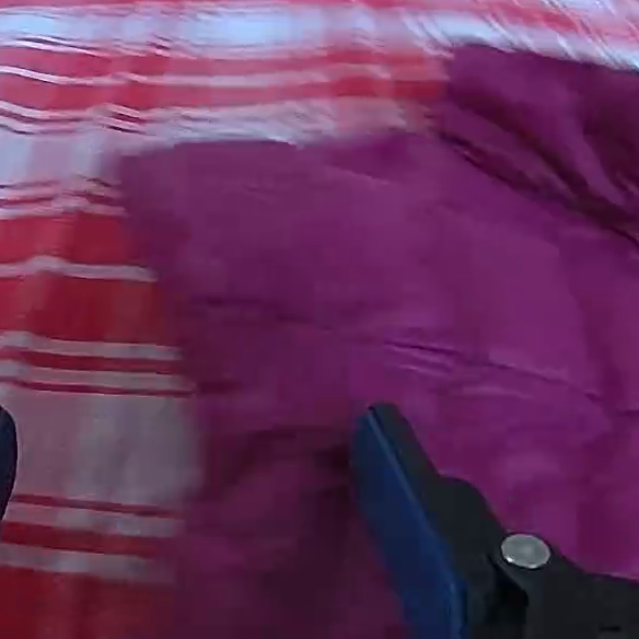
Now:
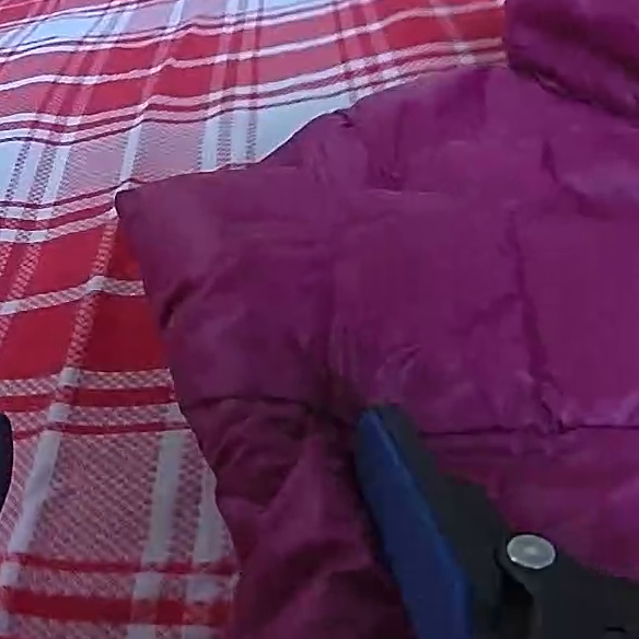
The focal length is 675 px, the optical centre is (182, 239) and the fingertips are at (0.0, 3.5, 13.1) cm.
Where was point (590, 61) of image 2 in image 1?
[504, 139]
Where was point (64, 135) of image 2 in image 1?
[22, 124]
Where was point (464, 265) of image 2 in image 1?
[412, 278]
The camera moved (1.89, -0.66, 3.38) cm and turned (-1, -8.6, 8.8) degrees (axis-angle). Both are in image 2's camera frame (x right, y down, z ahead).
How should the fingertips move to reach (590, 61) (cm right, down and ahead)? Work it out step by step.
Match in image 1: (504, 139)
Lens distortion: too large to triangulate
Depth: about 20.6 cm
Right of the camera: about 14.8 cm
Down from the camera: about -6.4 cm
From the fingertips = (right, down, depth) - fingertips = (14.8, -6.4, 20.6) - (0.0, 3.5, 13.1) = (14.8, -9.9, 7.5) cm
Between the fingers? no
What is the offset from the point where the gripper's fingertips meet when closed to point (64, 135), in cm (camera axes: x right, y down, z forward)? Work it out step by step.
Match in image 1: (22, 124)
Lens distortion: small
Without the rotation = (22, 124) rotated by (1, 8.6, -8.8) degrees = (109, 133)
Shift in x = 109 - 64 = 45 px
Pixels from centre = 109 - 182 = -73 px
Depth = (focal length * move right - pixels from centre * move ahead) / shift = (675 * 1.89 - (-73) * 3.38) / 45 = (1275.75 - (-246.74)) / 45 = 1522.49 / 45 = 33.8 cm
Right of the camera: about -6.1 cm
Down from the camera: about -5.4 cm
From the fingertips = (right, down, depth) - fingertips = (-6.1, -5.4, 33.8) - (0.0, 3.5, 13.1) = (-6.1, -8.9, 20.7) cm
Between the fingers? no
